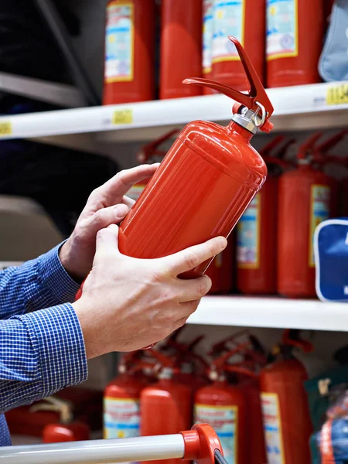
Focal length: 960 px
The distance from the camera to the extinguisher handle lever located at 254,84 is 113 cm.
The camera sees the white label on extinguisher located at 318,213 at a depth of 164 cm.
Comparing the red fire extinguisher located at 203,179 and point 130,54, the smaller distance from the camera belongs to the red fire extinguisher located at 203,179.
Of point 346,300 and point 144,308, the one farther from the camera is point 346,300.
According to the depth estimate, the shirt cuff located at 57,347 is 108 cm from the camera.
